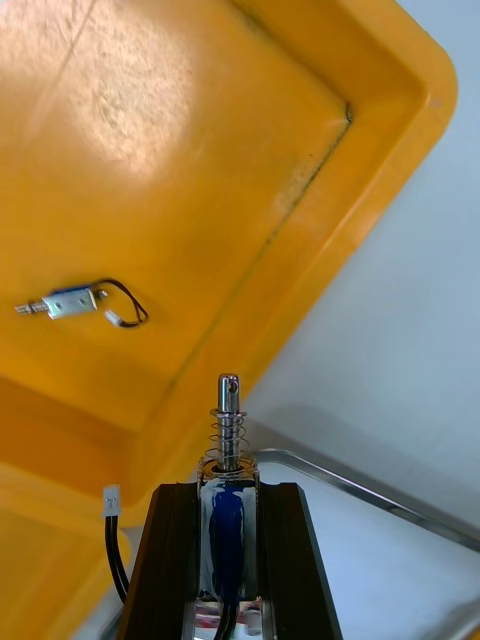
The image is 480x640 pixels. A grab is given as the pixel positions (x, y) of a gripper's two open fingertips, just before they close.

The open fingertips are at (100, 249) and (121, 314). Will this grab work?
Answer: No

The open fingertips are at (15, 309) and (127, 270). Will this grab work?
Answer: Yes

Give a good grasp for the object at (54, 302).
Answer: [[66, 269], [82, 322]]

